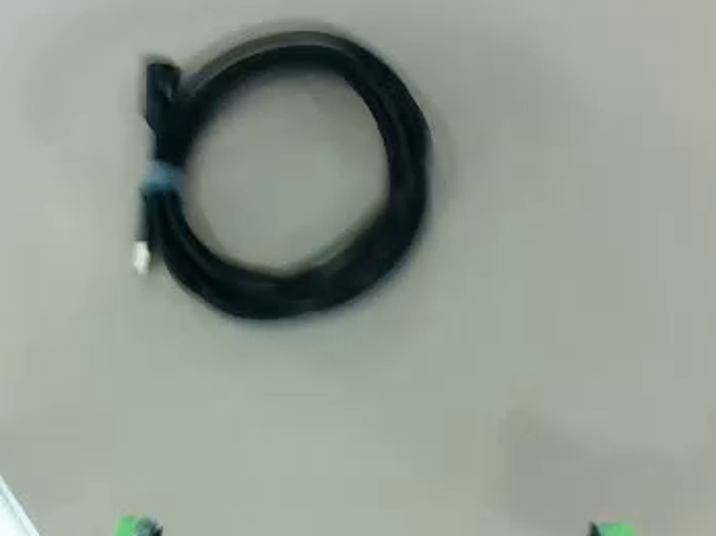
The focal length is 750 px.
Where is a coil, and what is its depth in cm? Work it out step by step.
Location: (285, 168)
Edges: (148, 169), (425, 181)
Span in pixels = sqrt((425 - 148)**2 + (181 - 169)**2) = 277 px
Real span ~ 12.6 cm
Depth = focal length * real span / span in pixels = 750 * 12.6 / 277 = 34.1 cm
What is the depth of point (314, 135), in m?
0.338
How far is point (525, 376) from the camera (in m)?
0.320
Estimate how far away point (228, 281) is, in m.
0.327
